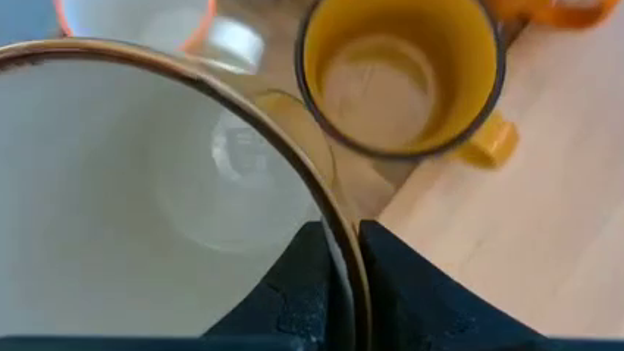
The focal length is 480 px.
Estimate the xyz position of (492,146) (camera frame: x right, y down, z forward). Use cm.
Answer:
(10.2, -1.7, 27.1)

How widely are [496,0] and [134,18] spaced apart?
0.211m

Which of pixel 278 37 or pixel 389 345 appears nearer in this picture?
pixel 389 345

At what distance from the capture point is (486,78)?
26.8 centimetres

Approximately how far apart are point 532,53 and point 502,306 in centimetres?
19.0

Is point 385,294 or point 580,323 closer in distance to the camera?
point 385,294

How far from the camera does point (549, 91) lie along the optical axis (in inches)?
14.32

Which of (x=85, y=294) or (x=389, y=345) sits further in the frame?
(x=85, y=294)

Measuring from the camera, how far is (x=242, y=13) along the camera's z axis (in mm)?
357

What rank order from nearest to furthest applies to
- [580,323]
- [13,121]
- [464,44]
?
1. [13,121]
2. [464,44]
3. [580,323]

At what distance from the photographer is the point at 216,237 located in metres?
0.148

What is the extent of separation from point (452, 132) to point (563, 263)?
0.538 ft

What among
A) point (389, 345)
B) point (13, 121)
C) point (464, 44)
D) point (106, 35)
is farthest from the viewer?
point (464, 44)

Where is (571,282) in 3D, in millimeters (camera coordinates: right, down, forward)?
(189, 78, 355)

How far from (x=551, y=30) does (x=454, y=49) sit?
107 mm

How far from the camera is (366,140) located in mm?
356

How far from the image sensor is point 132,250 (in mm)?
142

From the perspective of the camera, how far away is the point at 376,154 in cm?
25.2

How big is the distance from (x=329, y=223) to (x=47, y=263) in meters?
0.090

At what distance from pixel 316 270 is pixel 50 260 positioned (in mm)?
91

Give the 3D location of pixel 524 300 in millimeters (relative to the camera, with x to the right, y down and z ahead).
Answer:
(154, 90, 353)

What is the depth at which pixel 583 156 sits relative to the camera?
36.1 cm

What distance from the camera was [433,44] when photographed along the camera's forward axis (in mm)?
325
